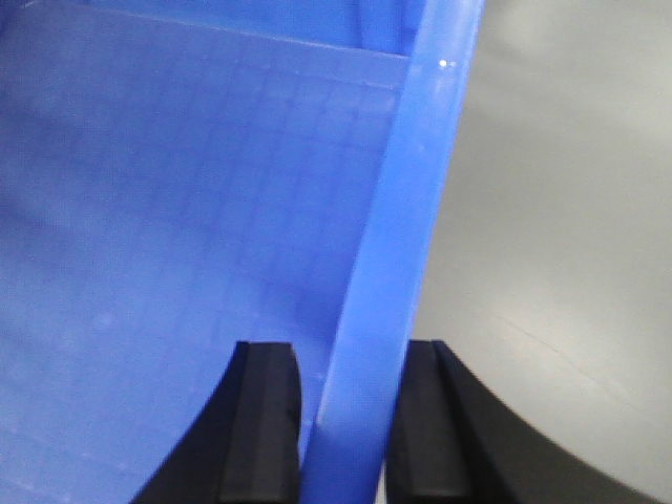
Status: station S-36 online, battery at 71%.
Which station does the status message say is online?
The station online is S-36.
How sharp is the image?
Soft and somewhat blurry
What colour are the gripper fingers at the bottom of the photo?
Black
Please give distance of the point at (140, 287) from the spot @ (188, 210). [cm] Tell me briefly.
Estimated: 4.9cm.
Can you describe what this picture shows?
A close-up of a smooth blue surface with a raised blue rim running up the image, two dark gripper fingers on either side of the rim, and a plain greyish surface to the right.
